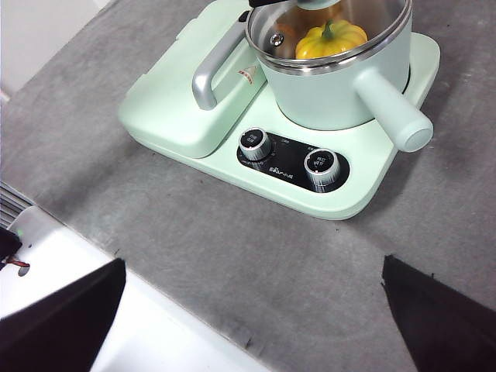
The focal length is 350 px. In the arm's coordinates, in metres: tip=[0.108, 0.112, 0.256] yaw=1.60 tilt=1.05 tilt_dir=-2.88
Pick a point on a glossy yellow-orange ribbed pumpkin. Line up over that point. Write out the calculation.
Glossy yellow-orange ribbed pumpkin: pixel (332, 39)
Going straight down, the gripper lands: below the image
Offset right in the image ~ 0.041 m
Offset up in the image ~ 0.300 m
Image right, in the arm's axes = (cos(yaw), sin(yaw)) = (cos(1.60), sin(1.60)) = (-0.029, 1.000)
Image up, in the arm's axes = (-sin(yaw), cos(yaw)) = (-1.000, -0.029)
Move = offset right * image right + offset up * image up = 0.041 * (-0.029, 1.000) + 0.300 * (-1.000, -0.029) = (-0.301, 0.032) m
New position = tip + move = (0.108, 0.112) + (-0.301, 0.032) = (-0.193, 0.144) m
Length of the move = sqrt((-0.301)**2 + 0.032**2) = 0.303 m
Lined up already (within 0.02 m)? 0.303 >= 0.02, so no
